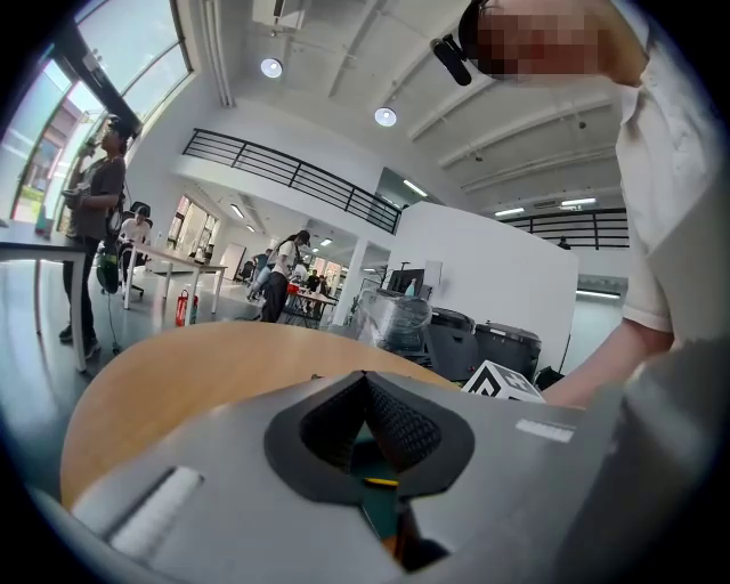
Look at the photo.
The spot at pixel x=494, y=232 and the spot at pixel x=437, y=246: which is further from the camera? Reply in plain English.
Of the spot at pixel x=494, y=232 and the spot at pixel x=437, y=246, the camera is farther from the spot at pixel x=437, y=246.
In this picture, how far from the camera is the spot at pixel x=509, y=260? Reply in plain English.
The distance between the camera and the spot at pixel x=509, y=260 comes out to 184 cm.
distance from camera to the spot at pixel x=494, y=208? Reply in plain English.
The picture puts the spot at pixel x=494, y=208 at a depth of 569 cm.
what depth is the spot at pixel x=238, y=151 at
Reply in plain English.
The distance between the lens and the spot at pixel x=238, y=151 is 278 cm.
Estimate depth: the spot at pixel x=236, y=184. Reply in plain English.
The distance between the lens and the spot at pixel x=236, y=184 is 287 cm.
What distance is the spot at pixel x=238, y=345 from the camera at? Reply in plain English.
The scene depth at the spot at pixel x=238, y=345 is 42 cm.
